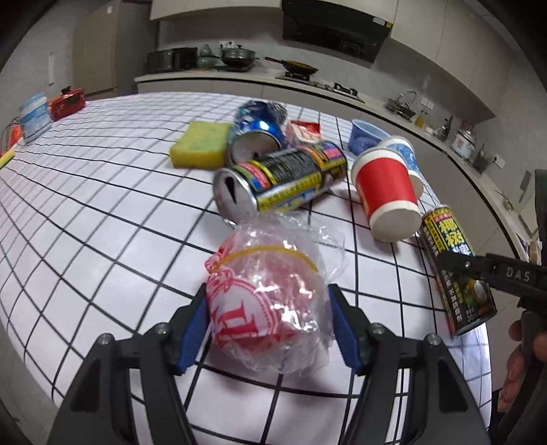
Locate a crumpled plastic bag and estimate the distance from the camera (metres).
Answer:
(270, 303), 0.085 metres

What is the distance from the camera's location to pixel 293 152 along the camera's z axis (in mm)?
171

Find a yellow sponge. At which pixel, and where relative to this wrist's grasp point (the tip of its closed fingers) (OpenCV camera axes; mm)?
(200, 145), offset (-78, -136, 89)

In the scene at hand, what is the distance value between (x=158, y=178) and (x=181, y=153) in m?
0.038

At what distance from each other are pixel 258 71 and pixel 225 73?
0.440 metres

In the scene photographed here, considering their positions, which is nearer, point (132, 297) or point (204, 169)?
point (132, 297)

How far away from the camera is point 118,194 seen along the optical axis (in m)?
0.180

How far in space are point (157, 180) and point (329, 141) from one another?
0.192 metres

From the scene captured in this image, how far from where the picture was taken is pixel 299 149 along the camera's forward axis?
6.99 inches

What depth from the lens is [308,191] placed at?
0.553 ft

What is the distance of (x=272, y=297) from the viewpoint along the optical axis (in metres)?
0.087

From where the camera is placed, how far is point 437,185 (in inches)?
53.03

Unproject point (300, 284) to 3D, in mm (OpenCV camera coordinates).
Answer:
(15, 23, 94)

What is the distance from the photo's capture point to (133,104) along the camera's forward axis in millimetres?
419

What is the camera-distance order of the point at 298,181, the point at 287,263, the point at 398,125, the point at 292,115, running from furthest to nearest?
the point at 398,125 → the point at 292,115 → the point at 298,181 → the point at 287,263

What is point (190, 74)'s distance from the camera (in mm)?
1345

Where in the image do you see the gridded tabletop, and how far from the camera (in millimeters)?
(102,205), 167 millimeters

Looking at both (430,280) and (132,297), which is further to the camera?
(430,280)

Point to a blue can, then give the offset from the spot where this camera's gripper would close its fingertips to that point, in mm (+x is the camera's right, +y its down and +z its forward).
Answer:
[258,133], offset (-9, -130, 53)

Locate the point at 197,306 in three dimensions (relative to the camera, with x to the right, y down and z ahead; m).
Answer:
(-0.034, 0.035, 0.092)

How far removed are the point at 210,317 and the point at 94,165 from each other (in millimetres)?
284
